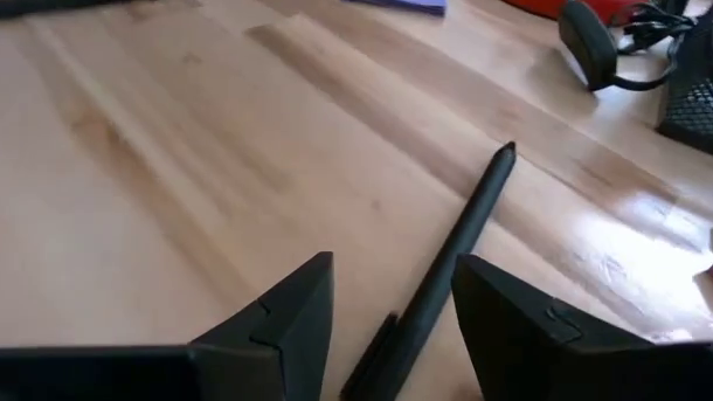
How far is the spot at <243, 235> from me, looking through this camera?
Roughly 13.7 cm.
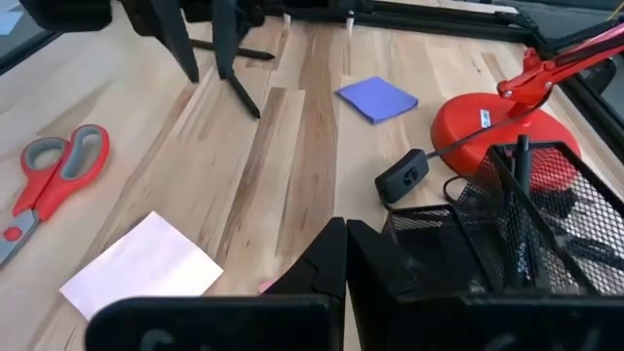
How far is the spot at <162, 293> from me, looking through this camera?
Roughly 21.2 cm.
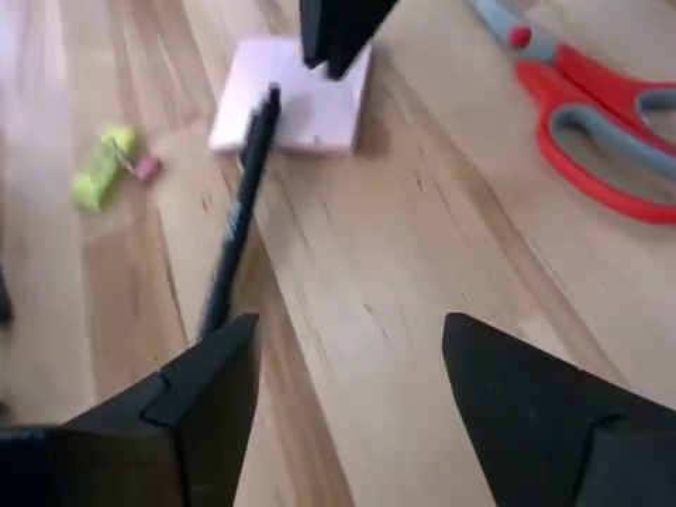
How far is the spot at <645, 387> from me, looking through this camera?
Roughly 15.4 cm.
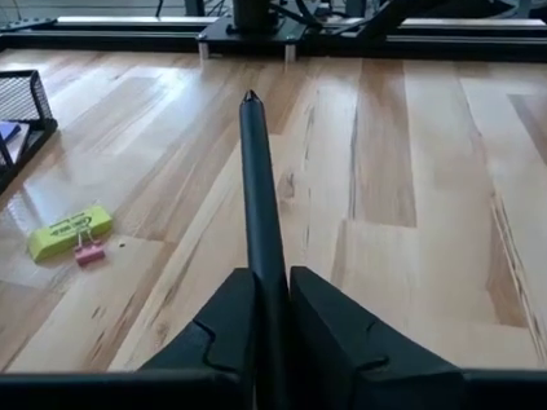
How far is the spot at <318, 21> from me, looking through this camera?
Roughly 50.8 cm.
